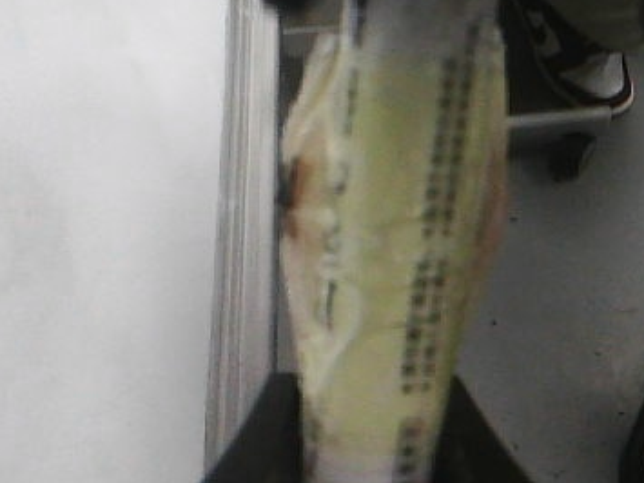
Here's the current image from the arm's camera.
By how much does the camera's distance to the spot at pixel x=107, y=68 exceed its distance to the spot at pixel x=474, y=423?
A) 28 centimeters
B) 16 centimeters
B)

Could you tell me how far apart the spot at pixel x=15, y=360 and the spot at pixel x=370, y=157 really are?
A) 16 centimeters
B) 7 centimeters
A)

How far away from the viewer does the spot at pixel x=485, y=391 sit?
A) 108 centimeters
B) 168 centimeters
A)

